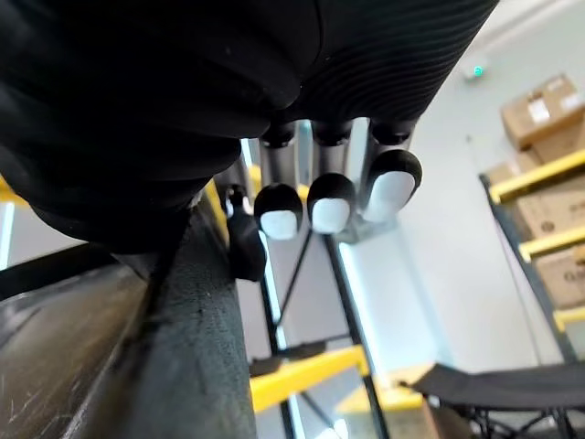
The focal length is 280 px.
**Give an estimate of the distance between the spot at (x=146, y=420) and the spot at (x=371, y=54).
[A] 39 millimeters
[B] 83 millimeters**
[B]

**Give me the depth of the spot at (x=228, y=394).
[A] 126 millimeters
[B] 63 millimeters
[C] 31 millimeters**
[B]

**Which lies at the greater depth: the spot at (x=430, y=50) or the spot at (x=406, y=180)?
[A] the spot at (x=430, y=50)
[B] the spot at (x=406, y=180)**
[B]

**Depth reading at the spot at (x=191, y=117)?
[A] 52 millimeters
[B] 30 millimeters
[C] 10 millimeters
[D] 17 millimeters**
[A]

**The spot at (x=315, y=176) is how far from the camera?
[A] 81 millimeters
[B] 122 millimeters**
[B]

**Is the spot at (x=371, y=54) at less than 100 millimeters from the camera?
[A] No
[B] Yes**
[B]

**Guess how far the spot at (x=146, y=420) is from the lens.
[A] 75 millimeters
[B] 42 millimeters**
[B]

